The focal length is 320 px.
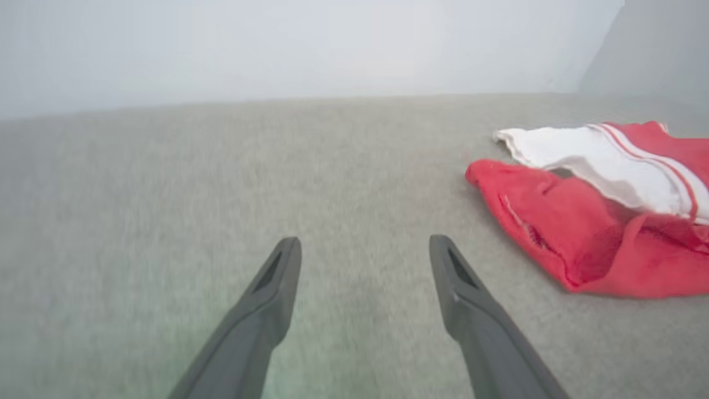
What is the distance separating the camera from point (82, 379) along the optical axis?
120 millimetres

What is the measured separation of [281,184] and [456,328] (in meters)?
0.15

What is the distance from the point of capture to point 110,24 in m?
0.37

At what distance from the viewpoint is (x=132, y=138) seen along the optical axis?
0.800 feet

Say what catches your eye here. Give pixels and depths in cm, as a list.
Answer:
- garment (634, 227): 16.1 cm

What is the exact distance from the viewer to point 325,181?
21.5 centimetres

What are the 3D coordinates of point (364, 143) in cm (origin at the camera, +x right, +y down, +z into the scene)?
(0.8, -4.4, 25.7)

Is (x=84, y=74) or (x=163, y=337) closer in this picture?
(x=163, y=337)

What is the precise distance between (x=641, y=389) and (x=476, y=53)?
54.1 centimetres

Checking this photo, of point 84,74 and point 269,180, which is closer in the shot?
point 269,180

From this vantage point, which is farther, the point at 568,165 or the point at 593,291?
the point at 568,165

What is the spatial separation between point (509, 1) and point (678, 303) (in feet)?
1.69

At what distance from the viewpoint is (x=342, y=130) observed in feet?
0.89

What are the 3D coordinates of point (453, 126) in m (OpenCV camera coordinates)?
(0.091, -0.067, 0.297)

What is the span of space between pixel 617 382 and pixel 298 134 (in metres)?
0.25

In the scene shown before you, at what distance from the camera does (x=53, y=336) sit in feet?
0.43

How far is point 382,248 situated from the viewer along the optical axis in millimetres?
175

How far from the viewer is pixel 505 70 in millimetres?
592
